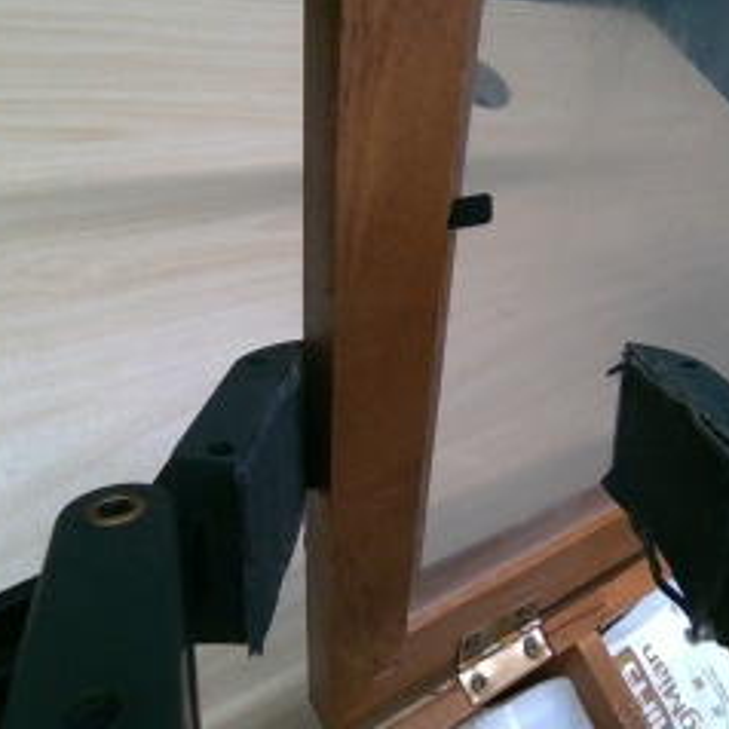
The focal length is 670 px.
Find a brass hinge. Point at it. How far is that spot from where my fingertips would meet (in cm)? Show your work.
Where the fingertips would meet: at (466, 406), depth ≈ 11.4 cm
Brass hinge: at (503, 653), depth ≈ 14.0 cm
Forward = object depth - fingertip depth = 14.0 - 11.4 = 2.6 cm
Right of the fingertips ≈ 1.0 cm
Down from the fingertips ≈ 5.4 cm
Straight-line distance = √(forward² + right² + down²) = √(2.6² + 1.0² + 5.4²) = 6.1 cm
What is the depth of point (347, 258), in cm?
8.1
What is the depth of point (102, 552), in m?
0.061
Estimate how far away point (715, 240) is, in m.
0.156
